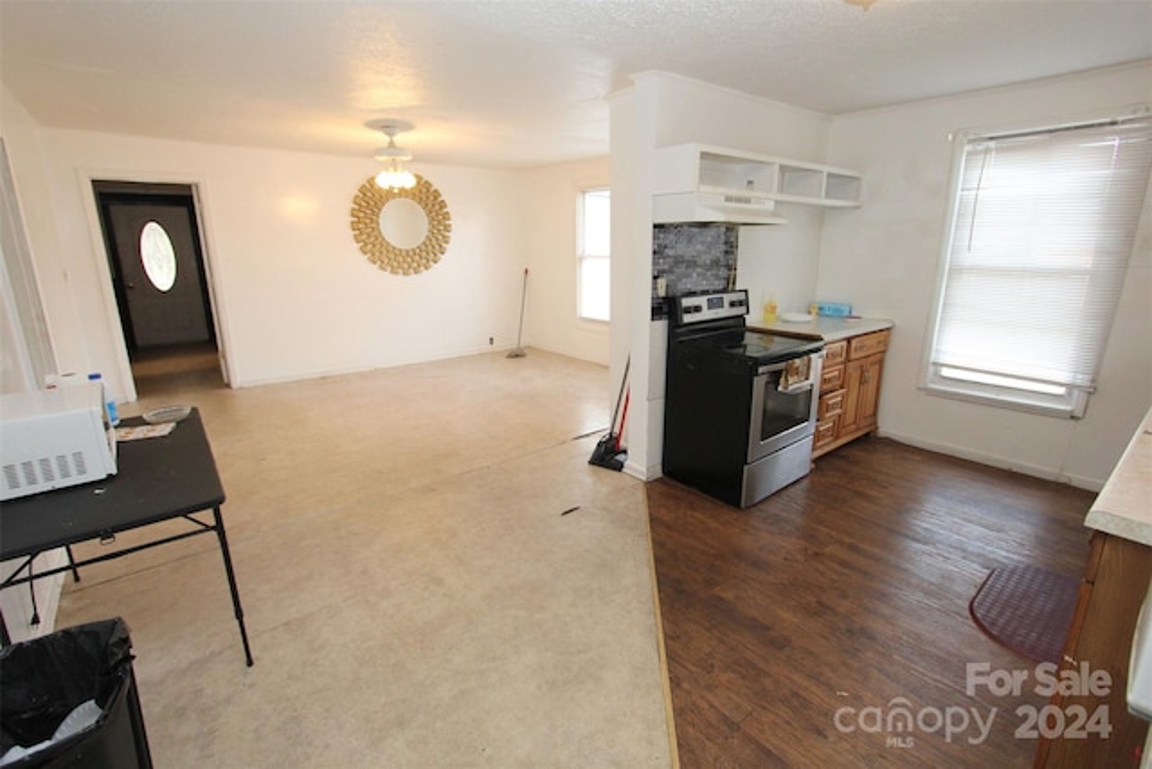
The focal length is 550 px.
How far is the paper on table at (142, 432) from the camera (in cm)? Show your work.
Opposite edges: (115, 435), (174, 427)
True size ≈ 23.9 cm
Apparent size = √((174 − 115)² + (435 − 427)²) = 60 px
Distance = focal length × true size / apparent size = 550 × 23.9 / 60 = 219.1 cm
